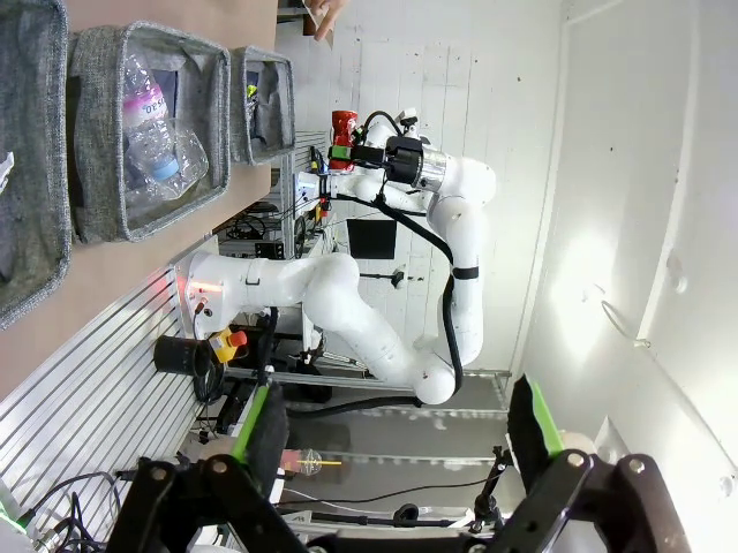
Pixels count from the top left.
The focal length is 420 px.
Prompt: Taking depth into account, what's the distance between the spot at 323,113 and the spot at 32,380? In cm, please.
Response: 325 cm

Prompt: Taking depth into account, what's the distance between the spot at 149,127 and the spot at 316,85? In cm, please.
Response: 316 cm

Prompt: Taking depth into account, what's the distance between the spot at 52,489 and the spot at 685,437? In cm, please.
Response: 227 cm

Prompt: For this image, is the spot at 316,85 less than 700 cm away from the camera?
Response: Yes

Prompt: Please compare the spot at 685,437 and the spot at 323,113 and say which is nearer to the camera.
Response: The spot at 685,437

